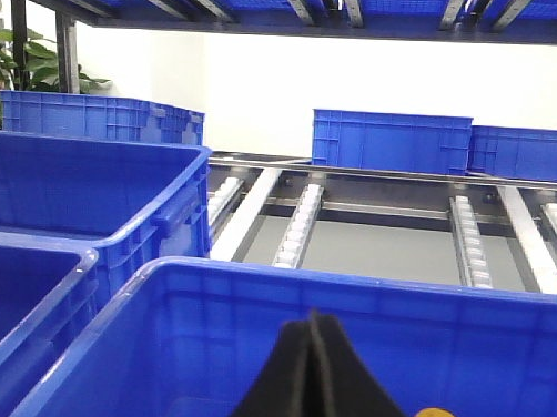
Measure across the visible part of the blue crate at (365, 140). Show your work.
Actual span ≈ 40.0 cm
Edges: (313, 137), (468, 146)
Span in pixels = √((468 - 313)² + (146 - 137)²) = 155 px
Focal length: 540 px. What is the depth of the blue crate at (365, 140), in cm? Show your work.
Distance = focal length · actual span / span in pixels = 540 · 40.0 / 155 = 139.4 cm
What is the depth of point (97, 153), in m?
0.81
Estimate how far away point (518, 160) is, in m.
1.64
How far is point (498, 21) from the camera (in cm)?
167.3
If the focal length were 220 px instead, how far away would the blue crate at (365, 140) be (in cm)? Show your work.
Distance = focal length · actual span / span in pixels = 220 · 40.0 / 155 = 56.8 cm
